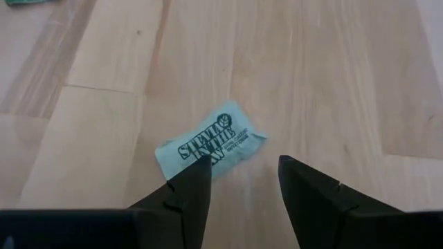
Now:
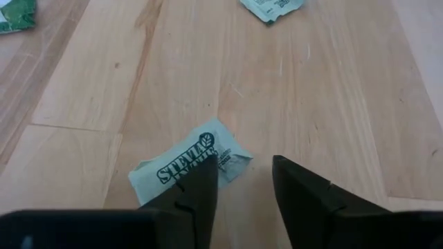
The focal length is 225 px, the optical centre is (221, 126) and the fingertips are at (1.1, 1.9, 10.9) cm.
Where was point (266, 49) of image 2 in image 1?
[277, 17]
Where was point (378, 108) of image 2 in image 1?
[382, 75]
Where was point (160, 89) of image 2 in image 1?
[179, 56]
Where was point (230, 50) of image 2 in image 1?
[243, 18]
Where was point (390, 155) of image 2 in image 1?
[389, 120]
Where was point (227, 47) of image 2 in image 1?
[240, 15]
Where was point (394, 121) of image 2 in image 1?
[396, 88]
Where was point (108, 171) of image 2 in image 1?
[136, 132]
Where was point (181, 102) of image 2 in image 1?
[198, 68]
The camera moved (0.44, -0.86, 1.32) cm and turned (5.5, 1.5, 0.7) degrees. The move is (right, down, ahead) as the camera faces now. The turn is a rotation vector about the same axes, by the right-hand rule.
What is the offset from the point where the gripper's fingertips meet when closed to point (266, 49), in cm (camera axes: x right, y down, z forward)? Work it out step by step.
In image 1: (277, 17)
Lens distortion: small
With the camera's turn undone = (277, 17) rotated by (-5.5, -1.5, -0.7) degrees = (268, 43)
Shift in y = 43 - 49 = -6 px, too small to triangulate
Depth by eye ≈ 14.9 cm
Right of the camera = (x - centre x) × depth / focal length = (266 - 221) × 14.9 / 225 = 3.0 cm
Down from the camera = (y - centre y) × depth / focal length = (49 - 126) × 14.9 / 225 = -5.1 cm
From the fingertips = (right, down, depth) - fingertips = (3.0, -5.1, 14.9) - (1.1, 1.9, 10.9) = (1.9, -7.0, 4.0) cm
Would the fingertips close on that exact spot? no
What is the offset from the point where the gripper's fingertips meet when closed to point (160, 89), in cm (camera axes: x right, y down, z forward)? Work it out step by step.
In image 1: (179, 56)
Lens distortion: small
With the camera's turn undone = (179, 56) rotated by (-5.5, -1.5, -0.7) degrees = (173, 79)
Shift in x = 173 - 160 = 13 px
Pixels from centre = 173 - 221 = -48 px
Depth = (focal length × move right - pixels from centre × move ahead) / shift = (225 × 0.44 - (-48) × 1.32) / 13 = (99 - (-63.36)) / 13 = 162.36 / 13 = 12.5 cm
Right of the camera = (x - centre x) × depth / focal length = (160 - 221) × 12.5 / 225 = -3.4 cm
Down from the camera = (y - centre y) × depth / focal length = (89 - 126) × 12.5 / 225 = -2.1 cm
From the fingertips = (right, down, depth) - fingertips = (-3.4, -2.1, 12.5) - (1.1, 1.9, 10.9) = (-4.5, -4.0, 1.6) cm
Would the fingertips close on that exact spot? no
